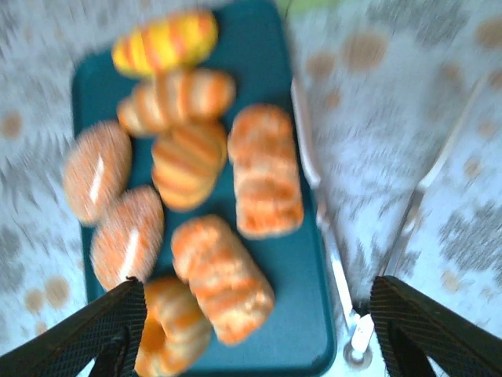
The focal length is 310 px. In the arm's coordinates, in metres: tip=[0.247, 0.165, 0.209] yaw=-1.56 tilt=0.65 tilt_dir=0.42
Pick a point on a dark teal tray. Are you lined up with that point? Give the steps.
Dark teal tray: at (293, 345)
Going straight down, the gripper lands at: (318, 249)
Gap right in the image ≈ -0.027 m
Gap up in the image ≈ -0.089 m
Image right, in the arm's axes = (cos(yaw), sin(yaw)) = (cos(-1.56), sin(-1.56)) = (0.011, -1.000)
Image up, in the arm's axes = (-sin(yaw), cos(yaw)) = (1.000, 0.011)
Move = gap right × image right + gap up × image up = -0.027 × (0.011, -1.000) + (-0.089) × (1.000, 0.011) = (-0.089, 0.026) m
New position = tip + move = (0.247, 0.165) + (-0.089, 0.026) = (0.158, 0.191) m
Distance to move = √((-0.089)² + 0.026²) = 0.093 m
Lined up (within 0.02 m)? 0.093 ≥ 0.02, so no
